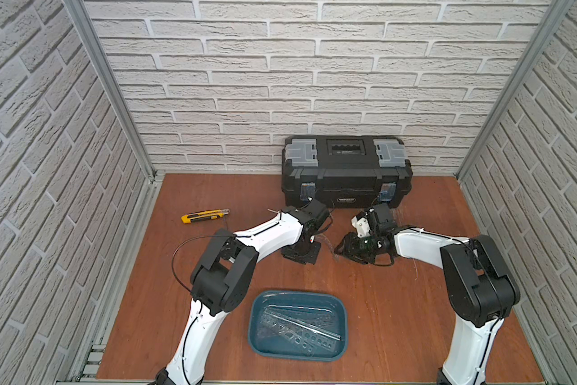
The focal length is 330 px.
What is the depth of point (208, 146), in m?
1.172
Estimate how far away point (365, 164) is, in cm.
102.8
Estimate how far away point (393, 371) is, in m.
0.804
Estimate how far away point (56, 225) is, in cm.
76.7
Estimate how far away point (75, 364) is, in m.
0.857
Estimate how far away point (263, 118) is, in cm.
109.3
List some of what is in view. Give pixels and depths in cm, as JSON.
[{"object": "clear triangular scale ruler", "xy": [305, 336], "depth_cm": 85.4}, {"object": "yellow utility knife", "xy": [203, 215], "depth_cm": 110.4}, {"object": "black plastic toolbox", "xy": [367, 172], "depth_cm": 100.7}, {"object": "teal plastic tray", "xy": [283, 324], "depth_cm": 87.2}]
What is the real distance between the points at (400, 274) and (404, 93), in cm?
55.9
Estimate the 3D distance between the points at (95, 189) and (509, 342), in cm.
119.8
